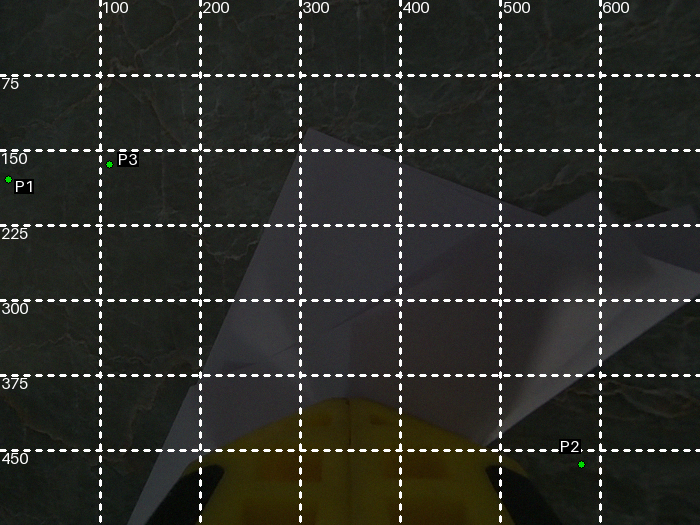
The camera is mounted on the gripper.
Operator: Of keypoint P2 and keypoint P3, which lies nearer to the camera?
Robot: Keypoint P2 is nearer the lens.
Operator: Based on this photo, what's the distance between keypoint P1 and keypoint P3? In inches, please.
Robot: Close to 2.5 in.
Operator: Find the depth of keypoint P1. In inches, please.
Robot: Somewhere near 6.5 in.
